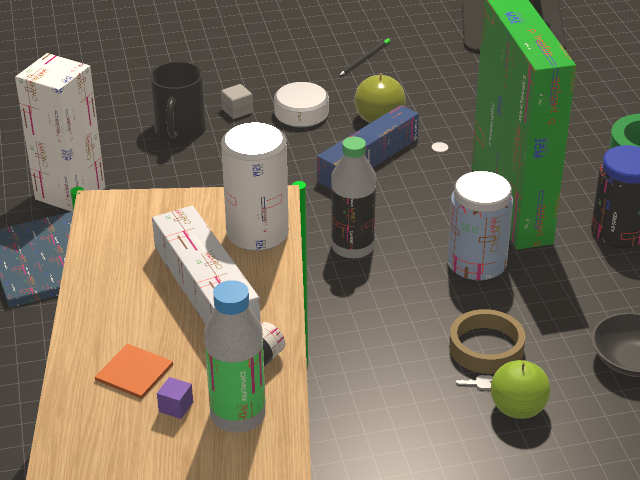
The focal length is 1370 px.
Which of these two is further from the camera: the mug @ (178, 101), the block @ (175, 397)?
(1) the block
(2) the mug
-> (2) the mug
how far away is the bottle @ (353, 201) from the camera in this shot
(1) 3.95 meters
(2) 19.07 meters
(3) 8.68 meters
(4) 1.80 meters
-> (4) 1.80 meters
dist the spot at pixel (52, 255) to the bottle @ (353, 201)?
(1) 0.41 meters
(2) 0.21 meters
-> (1) 0.41 meters
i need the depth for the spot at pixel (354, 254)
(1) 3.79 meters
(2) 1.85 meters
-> (2) 1.85 meters
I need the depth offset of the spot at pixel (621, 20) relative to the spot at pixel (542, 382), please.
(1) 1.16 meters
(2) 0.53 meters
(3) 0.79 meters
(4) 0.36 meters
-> (3) 0.79 meters
